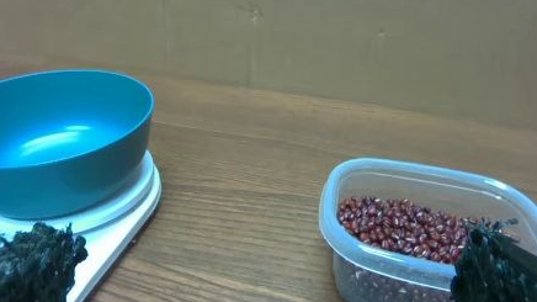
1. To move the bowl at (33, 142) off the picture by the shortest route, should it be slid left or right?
left
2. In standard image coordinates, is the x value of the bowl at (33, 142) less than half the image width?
yes
